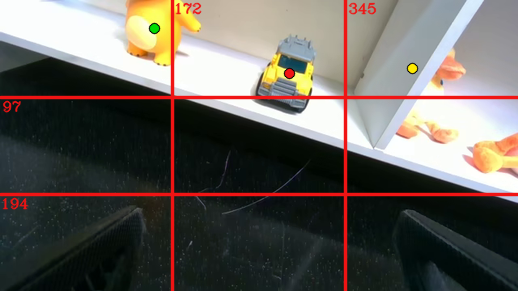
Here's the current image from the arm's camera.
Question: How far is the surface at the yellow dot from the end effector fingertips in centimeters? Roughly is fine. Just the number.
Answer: 26

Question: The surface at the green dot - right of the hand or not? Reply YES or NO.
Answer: NO

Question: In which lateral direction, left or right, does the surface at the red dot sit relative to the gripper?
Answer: right

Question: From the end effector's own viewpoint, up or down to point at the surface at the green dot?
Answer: up

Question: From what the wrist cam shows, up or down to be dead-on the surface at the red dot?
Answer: up

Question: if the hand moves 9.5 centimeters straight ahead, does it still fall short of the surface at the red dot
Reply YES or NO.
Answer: YES

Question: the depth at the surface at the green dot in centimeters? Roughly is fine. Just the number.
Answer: 31

